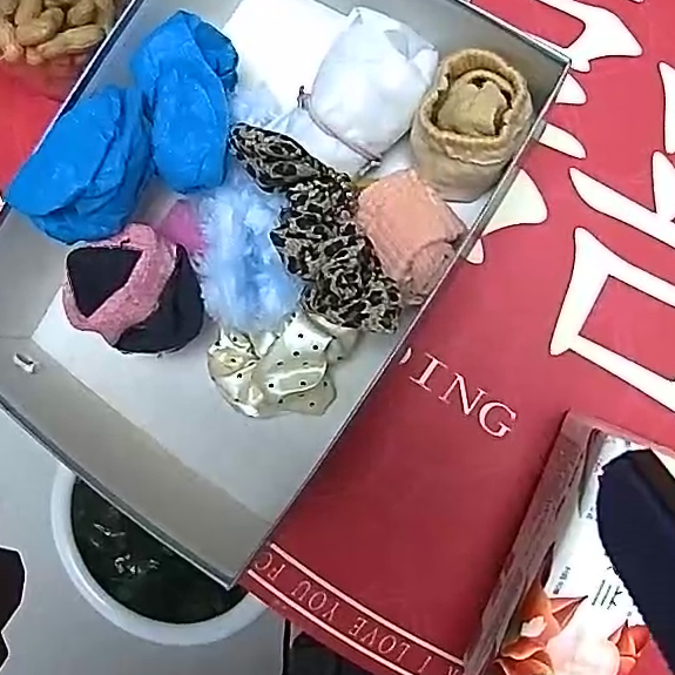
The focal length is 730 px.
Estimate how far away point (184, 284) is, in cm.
37.2
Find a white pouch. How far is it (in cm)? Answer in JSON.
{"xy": [371, 74], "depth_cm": 35.6}
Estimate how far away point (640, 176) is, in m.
0.376
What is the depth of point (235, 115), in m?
0.391
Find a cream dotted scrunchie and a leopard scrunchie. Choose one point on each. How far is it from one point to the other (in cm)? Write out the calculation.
Cream dotted scrunchie: pixel (277, 368), depth ~ 36.0 cm
Leopard scrunchie: pixel (330, 233), depth ~ 33.6 cm
Offset in the image plane ~ 7.1 cm
Depth offset = 36.0 - 33.6 = 2.4 cm
Total distance = sqrt(offset in the image plane**2 + depth offset**2) = sqrt(7.1**2 + 2.4**2) = 7.5 cm
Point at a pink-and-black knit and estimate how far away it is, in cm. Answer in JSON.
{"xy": [130, 285], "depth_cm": 34.6}
